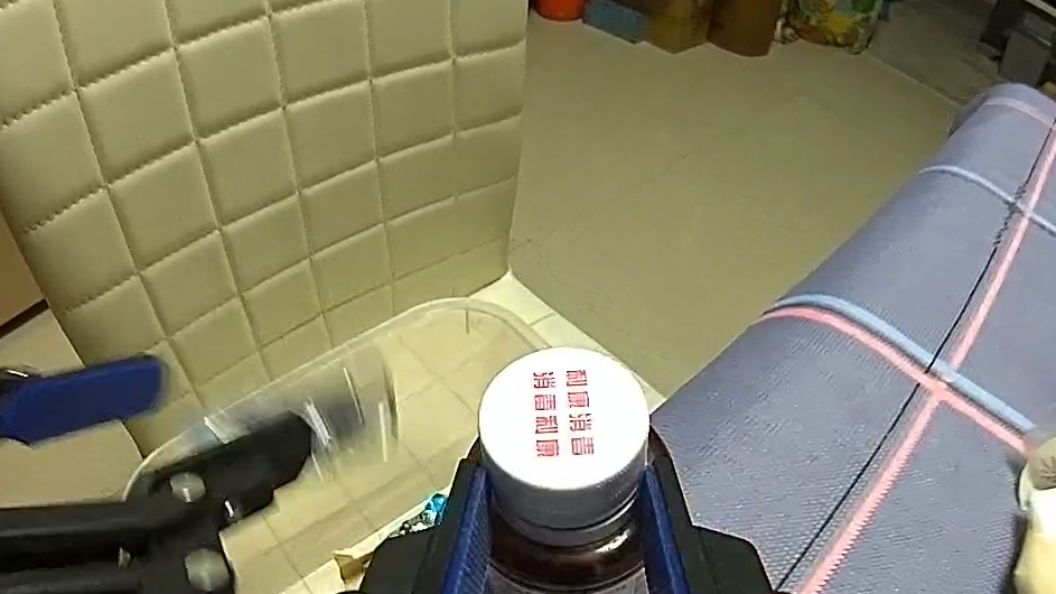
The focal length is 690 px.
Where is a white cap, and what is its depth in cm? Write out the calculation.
Position in the image: (563, 417)
Edge pixels: (564, 349), (564, 544)
Size in the image = 544 - 349 = 195 px
Actual size ≈ 3.4 cm
Depth = focal length · actual size / size in the image = 690 · 3.4 / 195 = 12.0 cm
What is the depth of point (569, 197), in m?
1.526
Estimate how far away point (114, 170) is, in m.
0.330
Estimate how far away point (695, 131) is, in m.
1.777
